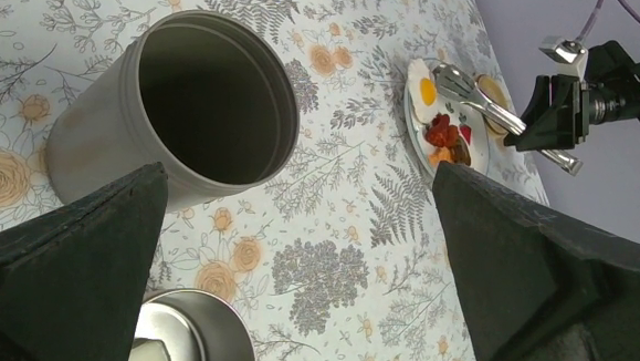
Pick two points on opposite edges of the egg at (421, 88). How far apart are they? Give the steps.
Actual span ≈ 9.0 cm
Opposite edges: (414, 60), (430, 121)
Span in the image = sqrt((430 - 414)^2 + (121 - 60)^2) = 63 px
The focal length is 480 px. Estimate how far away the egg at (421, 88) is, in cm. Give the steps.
Distance from the camera = focal length * actual span / span in the image = 480 * 9.0 / 63 = 68.6 cm
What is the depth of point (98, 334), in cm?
10.0
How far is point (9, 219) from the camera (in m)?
0.309
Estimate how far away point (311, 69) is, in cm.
55.2
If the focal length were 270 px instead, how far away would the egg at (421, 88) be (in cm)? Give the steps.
Distance from the camera = focal length * actual span / span in the image = 270 * 9.0 / 63 = 38.6 cm
